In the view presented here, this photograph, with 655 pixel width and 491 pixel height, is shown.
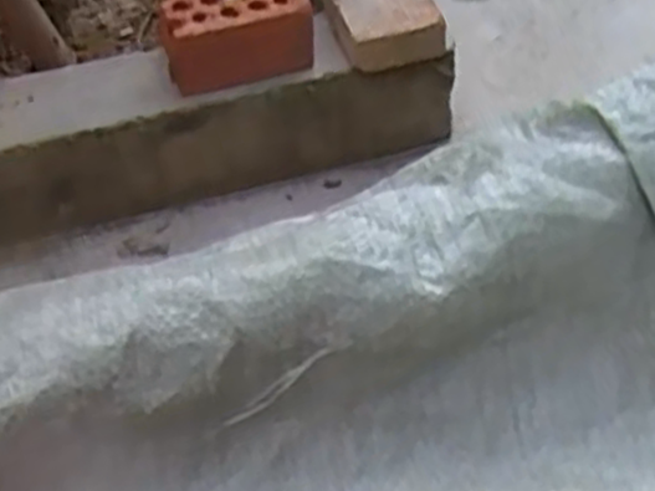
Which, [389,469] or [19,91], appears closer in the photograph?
[389,469]

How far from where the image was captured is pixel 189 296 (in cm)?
37.0

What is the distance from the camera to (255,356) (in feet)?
1.229

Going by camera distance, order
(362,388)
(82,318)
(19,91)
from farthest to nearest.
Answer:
1. (19,91)
2. (362,388)
3. (82,318)

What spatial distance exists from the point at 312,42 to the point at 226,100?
0.111 m

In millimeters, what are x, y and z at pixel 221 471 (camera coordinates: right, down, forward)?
(-43, 91, 389)

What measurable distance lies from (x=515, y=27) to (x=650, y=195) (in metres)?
0.954

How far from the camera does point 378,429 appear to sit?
406 millimetres

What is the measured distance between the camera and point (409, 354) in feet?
1.287

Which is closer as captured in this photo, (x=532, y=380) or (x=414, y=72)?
(x=532, y=380)

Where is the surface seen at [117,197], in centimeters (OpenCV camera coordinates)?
(-24.3, -5.6, 107.3)

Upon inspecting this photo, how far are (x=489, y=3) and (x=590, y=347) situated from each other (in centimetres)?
98.0

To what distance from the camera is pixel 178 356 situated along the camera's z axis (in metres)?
0.366

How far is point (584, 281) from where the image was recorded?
1.329ft

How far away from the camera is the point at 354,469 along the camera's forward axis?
0.402 m

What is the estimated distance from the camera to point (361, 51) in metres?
0.997

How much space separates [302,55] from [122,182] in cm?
25.1

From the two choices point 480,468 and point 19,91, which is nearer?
point 480,468

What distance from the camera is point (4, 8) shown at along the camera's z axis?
1.027m

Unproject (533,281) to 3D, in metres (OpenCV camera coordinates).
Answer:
(0.085, 0.014, 0.397)

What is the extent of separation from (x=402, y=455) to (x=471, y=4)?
1.009 meters

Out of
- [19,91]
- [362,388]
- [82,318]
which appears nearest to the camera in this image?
[82,318]

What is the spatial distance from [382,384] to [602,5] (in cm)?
110.8
